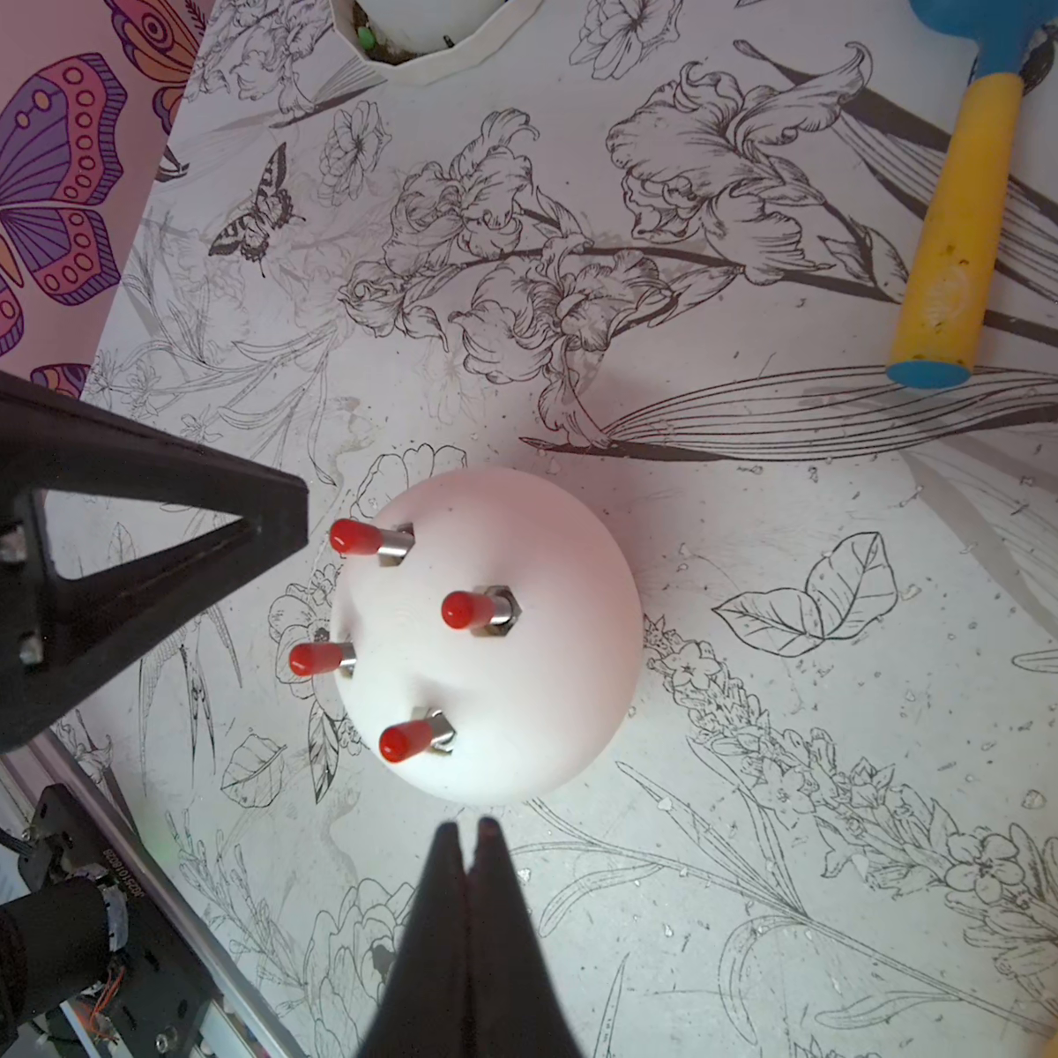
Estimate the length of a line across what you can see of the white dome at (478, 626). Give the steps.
Real size ≈ 10.3 cm
Edges: (363, 741), (593, 513)
Size in pixels = sqrt((593 - 363)^2 + (741 - 513)^2) = 324 px
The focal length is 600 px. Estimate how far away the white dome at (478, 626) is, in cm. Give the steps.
Distance = focal length * real size / size in pixels = 600 * 10.3 / 324 = 19.1 cm
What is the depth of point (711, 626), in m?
0.25
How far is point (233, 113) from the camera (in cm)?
44.0
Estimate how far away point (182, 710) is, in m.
0.40
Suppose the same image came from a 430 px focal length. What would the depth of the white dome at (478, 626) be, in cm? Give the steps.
Distance = focal length * real size / size in pixels = 430 * 10.3 / 324 = 13.7 cm
